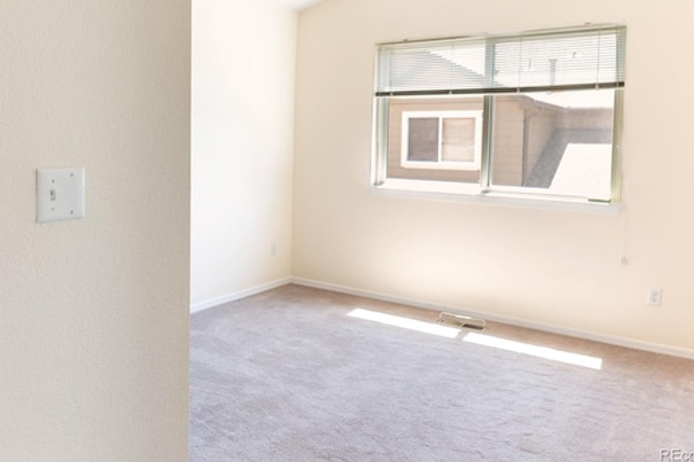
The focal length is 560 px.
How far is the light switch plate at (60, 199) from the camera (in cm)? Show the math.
Endpoints: (60, 168), (60, 221)
Real size ~ 9.7 cm
Apparent size = 221 - 168 = 53 px
Depth = focal length * real size / apparent size = 560 * 9.7 / 53 = 102.5 cm
